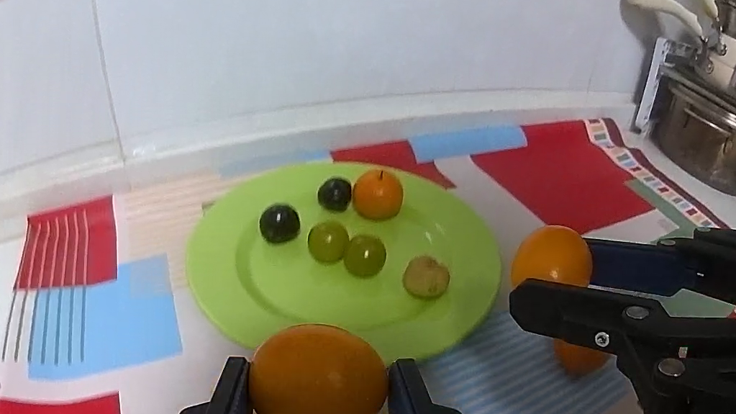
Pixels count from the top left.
Prompt: I need the width of the small orange at pixel 379,193. No need to be exact.
Response: Edge to edge, the small orange at pixel 379,193 spans 4 cm.

Prompt: How far from the dark fruit at pixel 279,225 is the green plate at pixel 255,286? No need to be exact.
Response: The estimated distance from the dark fruit at pixel 279,225 to the green plate at pixel 255,286 is 5 cm.

Prompt: Depth estimate for the green plate, please. No need to be exact.
Response: The camera is separated from the green plate by 29 cm.

